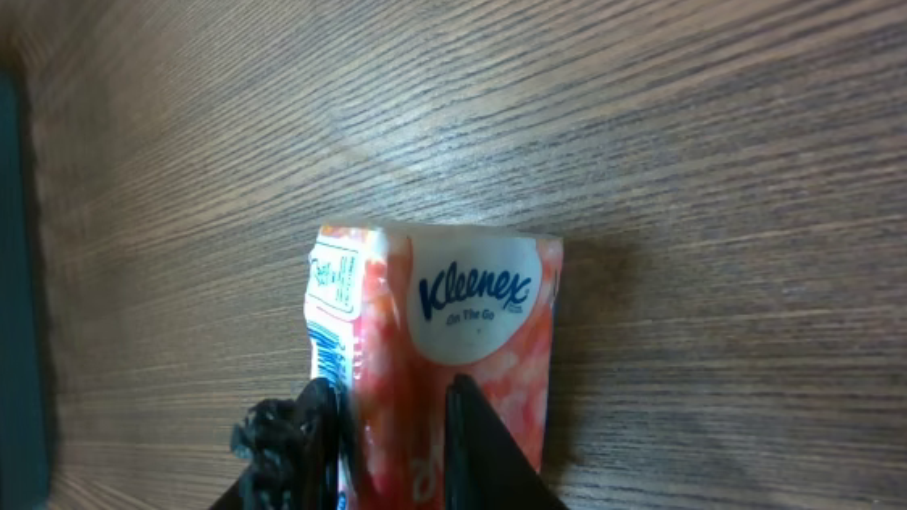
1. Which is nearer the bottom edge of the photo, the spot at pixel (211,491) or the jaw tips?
The spot at pixel (211,491).
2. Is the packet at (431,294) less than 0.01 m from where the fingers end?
No.
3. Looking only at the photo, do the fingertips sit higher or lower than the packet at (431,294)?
Lower.
